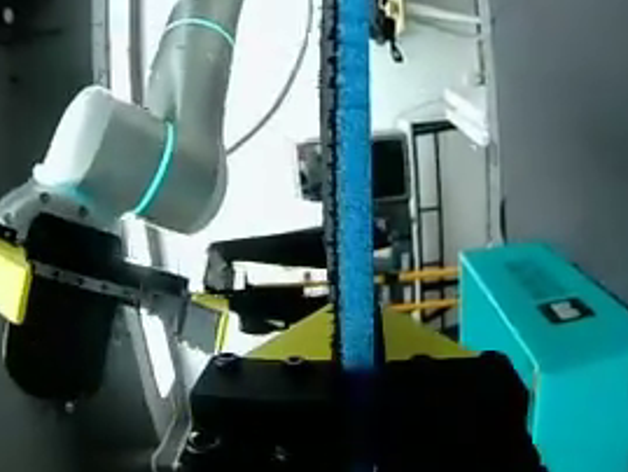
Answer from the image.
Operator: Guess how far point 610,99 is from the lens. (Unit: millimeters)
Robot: roughly 466 mm
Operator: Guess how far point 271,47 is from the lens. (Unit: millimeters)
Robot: roughly 3087 mm
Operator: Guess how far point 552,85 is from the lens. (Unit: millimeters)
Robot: roughly 623 mm
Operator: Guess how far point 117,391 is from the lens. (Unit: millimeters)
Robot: roughly 3539 mm
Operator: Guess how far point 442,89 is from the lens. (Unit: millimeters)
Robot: roughly 3104 mm
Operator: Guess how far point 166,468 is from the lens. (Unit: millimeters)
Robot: roughly 3467 mm
